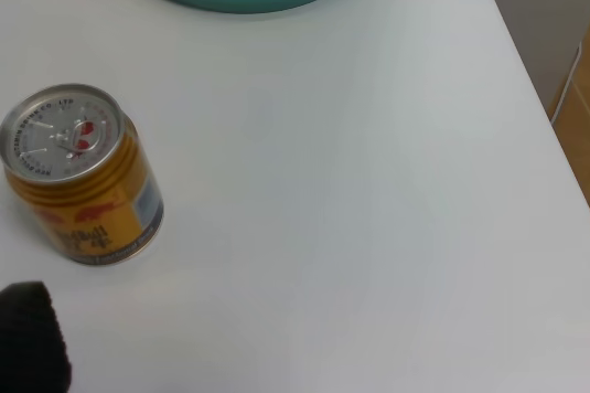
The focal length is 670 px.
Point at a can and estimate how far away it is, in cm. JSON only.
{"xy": [77, 167], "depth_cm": 31.3}
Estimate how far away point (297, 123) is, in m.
0.43
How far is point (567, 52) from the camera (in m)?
1.01
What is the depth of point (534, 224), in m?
0.40
